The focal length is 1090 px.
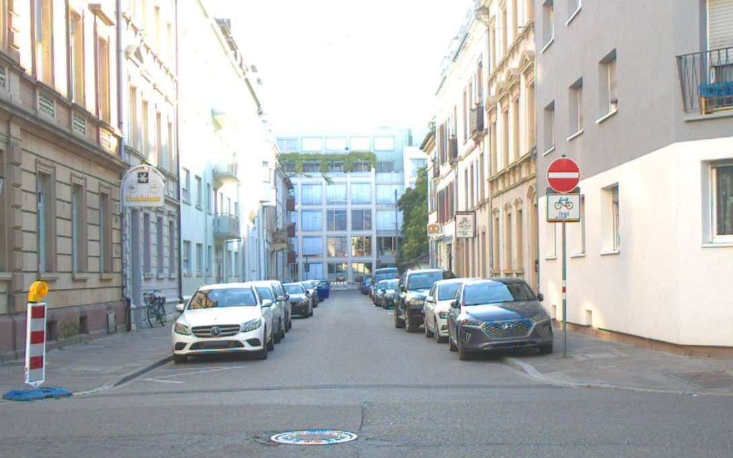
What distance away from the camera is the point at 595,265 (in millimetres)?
24138

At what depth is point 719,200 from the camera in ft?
58.5

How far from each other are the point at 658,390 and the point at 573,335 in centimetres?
1053

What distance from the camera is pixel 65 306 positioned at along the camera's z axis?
24194 millimetres

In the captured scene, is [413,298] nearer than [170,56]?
Yes

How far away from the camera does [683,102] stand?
17888 mm

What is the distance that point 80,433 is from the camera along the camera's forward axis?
33.6ft

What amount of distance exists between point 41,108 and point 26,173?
1.64 meters

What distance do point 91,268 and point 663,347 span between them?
563 inches

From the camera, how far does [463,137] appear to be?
51950 mm

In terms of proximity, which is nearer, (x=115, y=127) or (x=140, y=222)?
(x=115, y=127)

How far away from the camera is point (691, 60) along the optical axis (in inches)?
700

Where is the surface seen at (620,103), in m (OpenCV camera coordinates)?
(5.07, -2.38, 21.68)

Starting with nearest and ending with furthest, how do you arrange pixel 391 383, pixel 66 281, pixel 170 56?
pixel 391 383 < pixel 66 281 < pixel 170 56

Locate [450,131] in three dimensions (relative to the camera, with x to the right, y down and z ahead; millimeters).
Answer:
(4463, -4868, 57535)

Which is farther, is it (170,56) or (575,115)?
(170,56)

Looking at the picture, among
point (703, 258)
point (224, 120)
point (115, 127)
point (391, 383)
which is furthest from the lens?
point (224, 120)

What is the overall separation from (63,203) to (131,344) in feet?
11.9

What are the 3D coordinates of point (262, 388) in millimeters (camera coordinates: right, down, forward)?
(-1462, 2135, 15272)

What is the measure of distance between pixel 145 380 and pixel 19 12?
751cm

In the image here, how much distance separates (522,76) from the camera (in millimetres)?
34292

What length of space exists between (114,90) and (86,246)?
544 cm

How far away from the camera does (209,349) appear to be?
68.0ft
